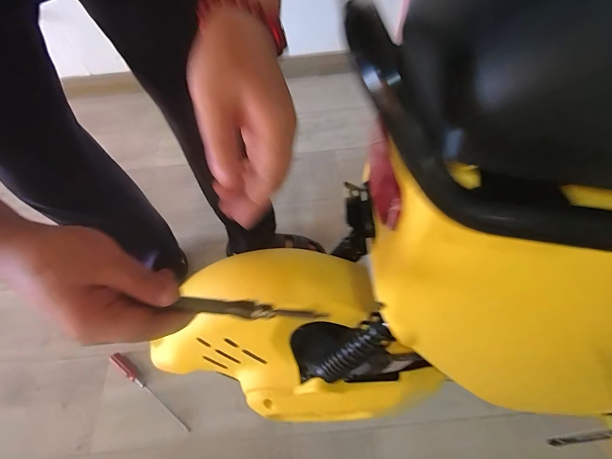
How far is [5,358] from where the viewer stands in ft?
2.789

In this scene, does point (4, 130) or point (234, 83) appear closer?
point (234, 83)

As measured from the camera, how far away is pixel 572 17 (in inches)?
11.25

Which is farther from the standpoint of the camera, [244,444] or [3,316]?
[3,316]

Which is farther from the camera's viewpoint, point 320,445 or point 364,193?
point 320,445

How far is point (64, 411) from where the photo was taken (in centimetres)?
74.1

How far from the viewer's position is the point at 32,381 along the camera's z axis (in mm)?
806

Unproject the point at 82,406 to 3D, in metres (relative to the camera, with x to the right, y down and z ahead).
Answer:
(-0.504, 0.398, 0.740)

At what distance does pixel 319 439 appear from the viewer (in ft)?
2.270

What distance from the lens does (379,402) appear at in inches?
18.53

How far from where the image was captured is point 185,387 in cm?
72.9

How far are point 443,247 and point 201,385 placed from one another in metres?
0.676

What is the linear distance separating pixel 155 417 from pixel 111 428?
101 millimetres

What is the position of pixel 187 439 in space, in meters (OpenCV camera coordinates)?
(-0.249, 0.439, 0.688)

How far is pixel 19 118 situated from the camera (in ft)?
1.293

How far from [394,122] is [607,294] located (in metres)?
0.229

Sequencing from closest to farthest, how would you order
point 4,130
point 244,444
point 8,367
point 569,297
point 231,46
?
1. point 231,46
2. point 569,297
3. point 4,130
4. point 244,444
5. point 8,367

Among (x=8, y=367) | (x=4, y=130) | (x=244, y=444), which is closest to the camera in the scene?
(x=4, y=130)

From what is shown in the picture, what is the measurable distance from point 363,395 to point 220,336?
0.216 m

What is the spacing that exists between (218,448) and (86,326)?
1.995ft

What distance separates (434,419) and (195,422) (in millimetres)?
502

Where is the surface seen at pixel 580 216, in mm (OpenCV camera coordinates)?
(156, -7, 187)

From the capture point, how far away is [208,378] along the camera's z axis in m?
0.734
